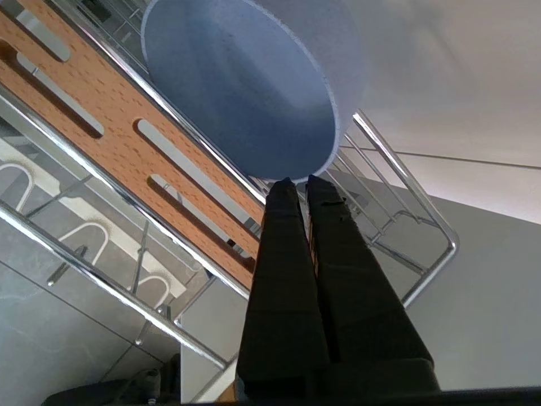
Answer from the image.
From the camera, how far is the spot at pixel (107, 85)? It's about 199 mm away.
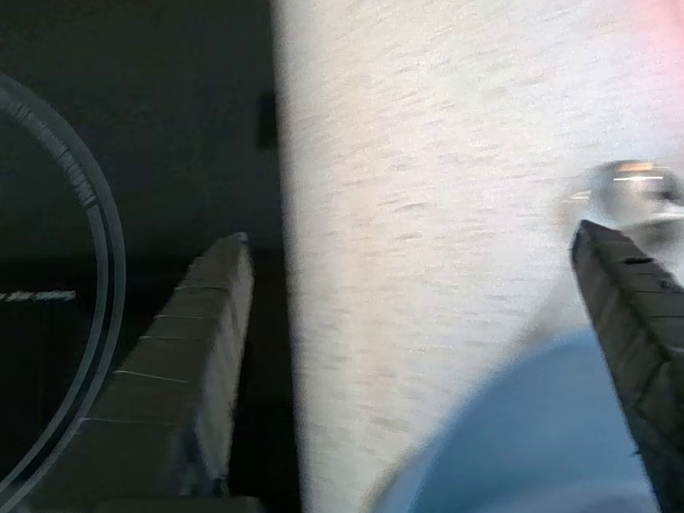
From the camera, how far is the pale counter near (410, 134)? It's about 237 mm away.
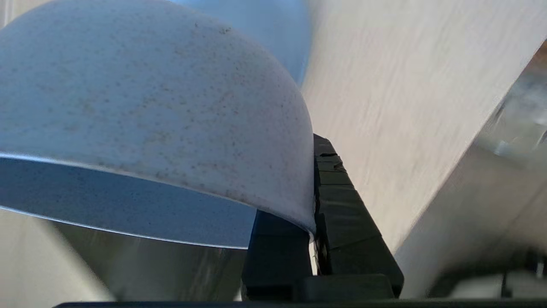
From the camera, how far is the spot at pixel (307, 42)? It's about 267 mm away.
